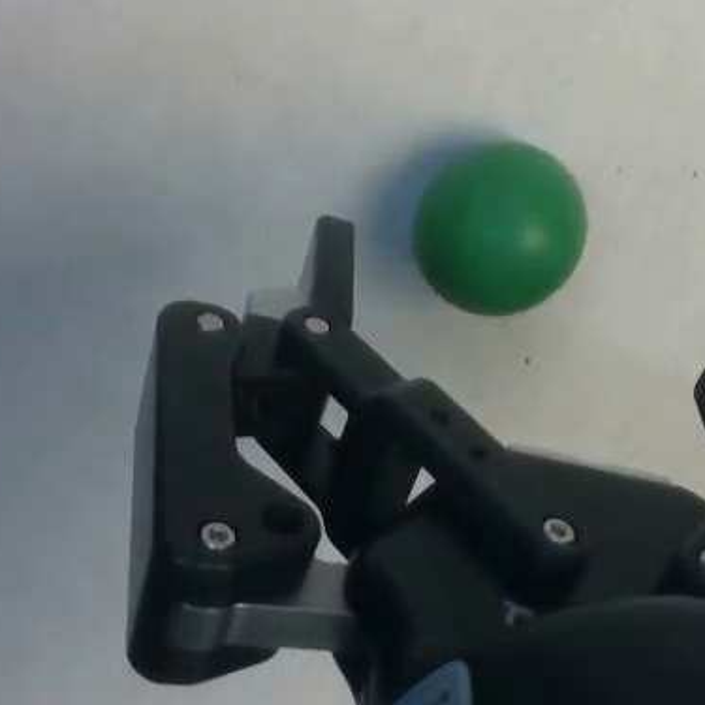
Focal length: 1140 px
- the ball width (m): 0.043
